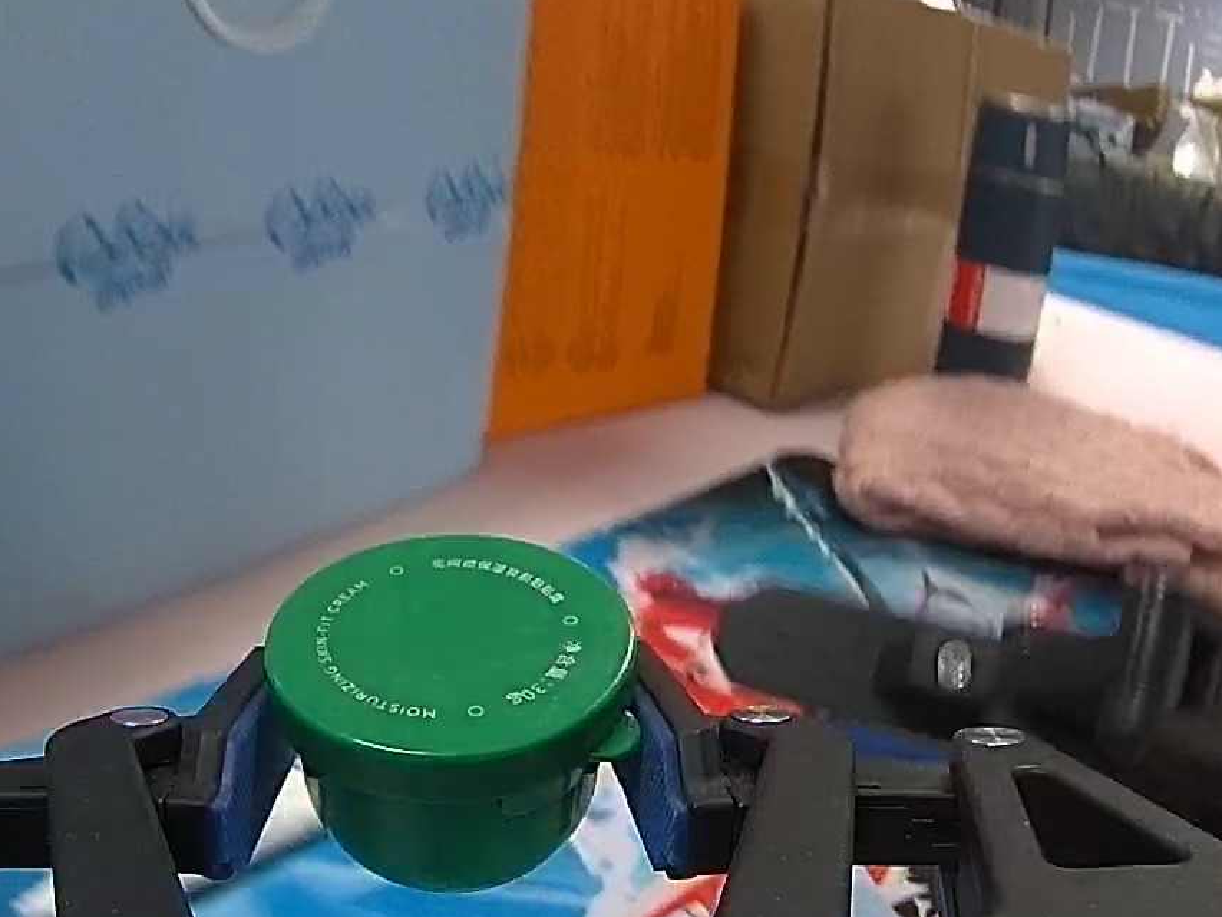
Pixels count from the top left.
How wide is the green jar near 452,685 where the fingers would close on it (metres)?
I'd estimate 0.039 m.

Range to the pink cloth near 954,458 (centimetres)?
Around 49.3 cm.

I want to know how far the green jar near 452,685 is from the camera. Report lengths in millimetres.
118 mm, roughly.

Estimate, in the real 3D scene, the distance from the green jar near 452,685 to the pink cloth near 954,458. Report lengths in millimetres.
Close to 449 mm.

